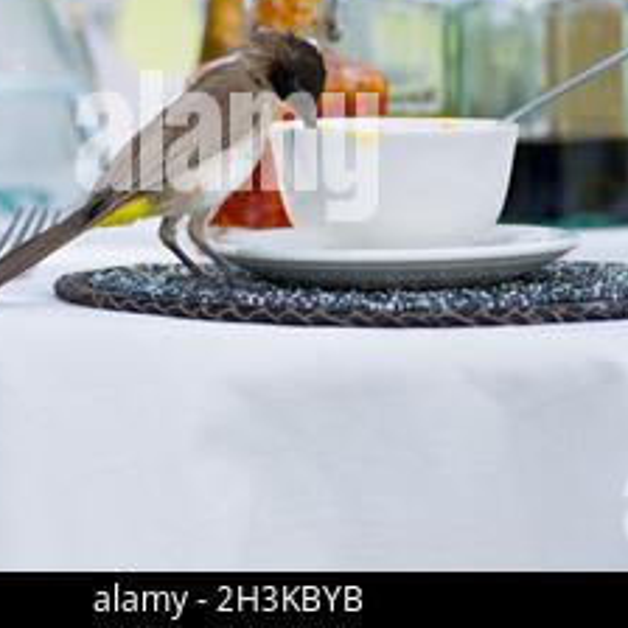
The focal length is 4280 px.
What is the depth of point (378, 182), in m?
1.550
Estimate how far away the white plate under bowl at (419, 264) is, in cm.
152.5
